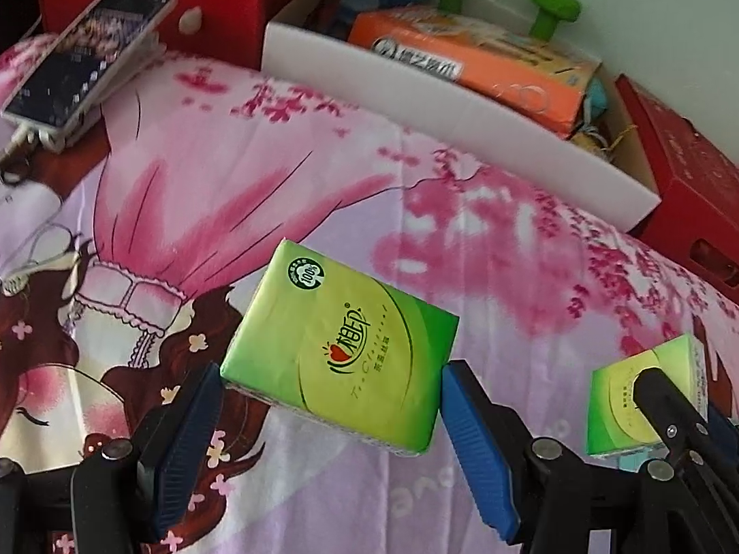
Operator: For moving the green tissue pack at pixel x=330, y=343 to the phone at pixel x=77, y=73, state the direction in the image: up or down.
Robot: up
Operator: Is the width of the green tissue pack at pixel x=330, y=343 too great for fingers that open to 0.037 m? True or false?
Robot: true
Operator: Horizontally, relative to the green tissue pack at pixel x=330, y=343, is the phone at pixel x=77, y=73 left or right in the picture?
Robot: left
Operator: Seen from the camera, does the phone at pixel x=77, y=73 have to move closer or farther to get over to the green tissue pack at pixel x=330, y=343?
Robot: closer
